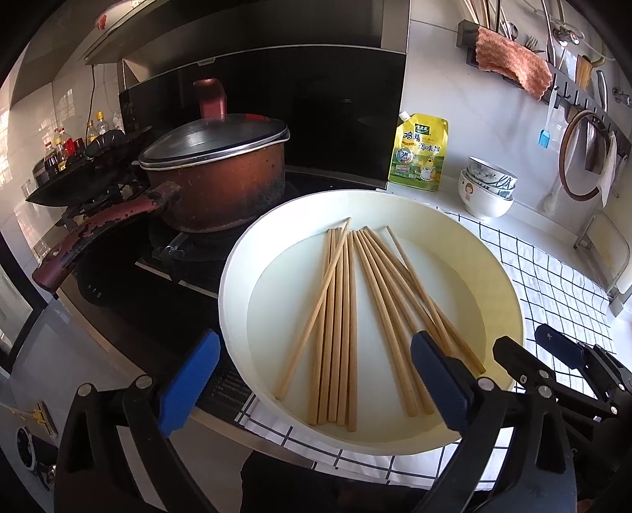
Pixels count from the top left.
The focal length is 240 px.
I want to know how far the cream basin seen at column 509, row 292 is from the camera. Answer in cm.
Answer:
19.1
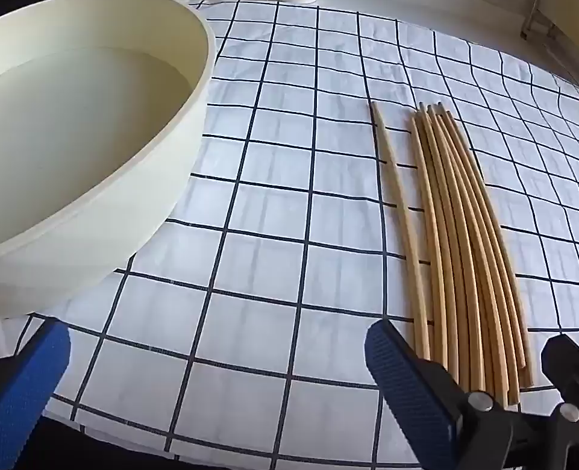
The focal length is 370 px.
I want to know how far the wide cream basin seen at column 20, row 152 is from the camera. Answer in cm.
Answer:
19.5
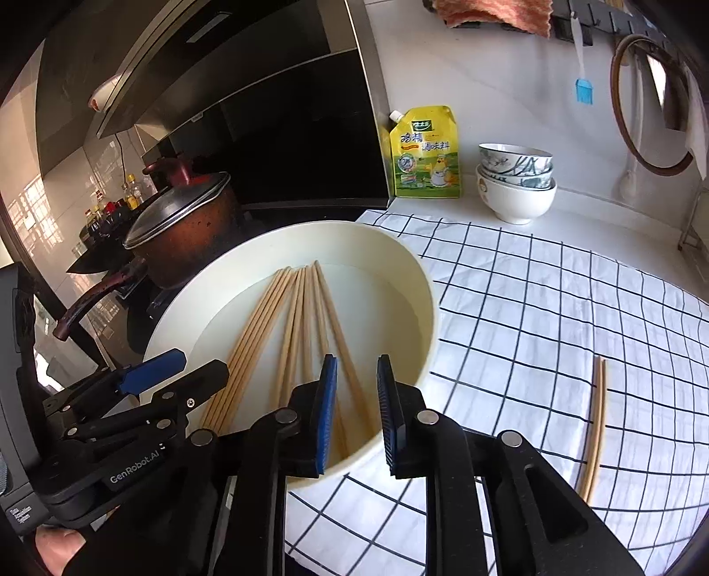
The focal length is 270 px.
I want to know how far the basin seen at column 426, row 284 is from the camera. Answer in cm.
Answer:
20.9
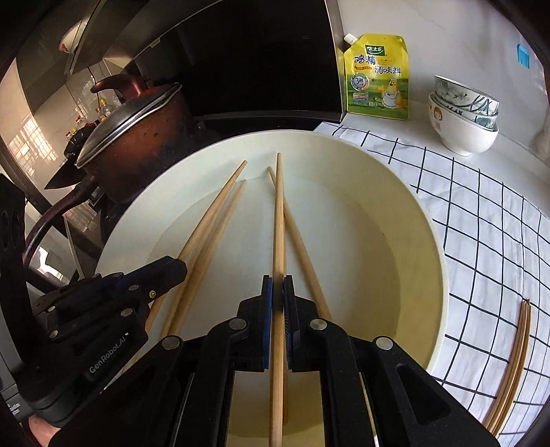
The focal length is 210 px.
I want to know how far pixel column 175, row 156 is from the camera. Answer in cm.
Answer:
23.1
